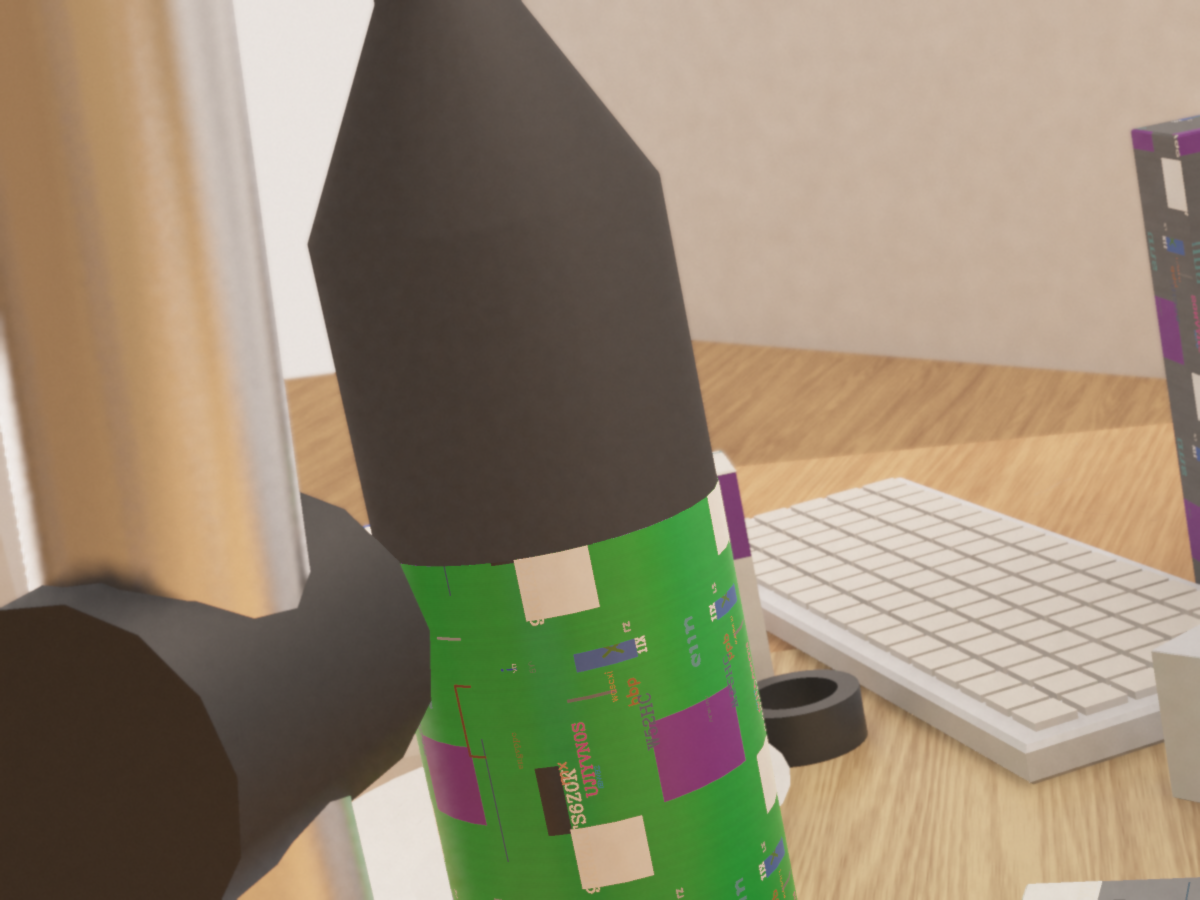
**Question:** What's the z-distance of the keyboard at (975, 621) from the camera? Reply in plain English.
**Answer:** It's 86.4 cm away.

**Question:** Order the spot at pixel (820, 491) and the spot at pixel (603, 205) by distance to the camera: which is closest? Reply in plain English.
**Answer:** That's the spot at pixel (603, 205).

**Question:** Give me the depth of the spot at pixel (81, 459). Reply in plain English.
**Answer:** It's 33.4 cm away.

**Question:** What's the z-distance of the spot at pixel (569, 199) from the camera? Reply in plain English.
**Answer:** It's about 51.9 cm away.

